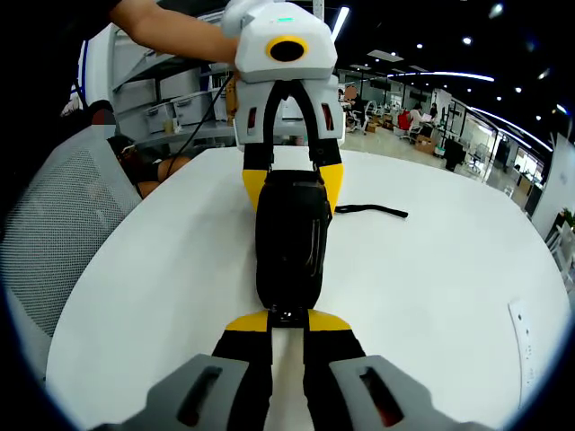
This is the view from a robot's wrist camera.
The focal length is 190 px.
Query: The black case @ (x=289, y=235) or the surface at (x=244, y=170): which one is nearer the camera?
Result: The black case @ (x=289, y=235)
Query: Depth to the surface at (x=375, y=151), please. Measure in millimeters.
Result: 2845 mm
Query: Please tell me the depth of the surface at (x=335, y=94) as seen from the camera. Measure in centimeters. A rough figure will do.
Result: 13 cm
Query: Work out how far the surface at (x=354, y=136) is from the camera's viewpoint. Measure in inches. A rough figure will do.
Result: 142 in
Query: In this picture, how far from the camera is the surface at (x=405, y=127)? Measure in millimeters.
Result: 3717 mm
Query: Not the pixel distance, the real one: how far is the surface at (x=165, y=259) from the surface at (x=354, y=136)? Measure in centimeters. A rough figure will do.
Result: 420 cm
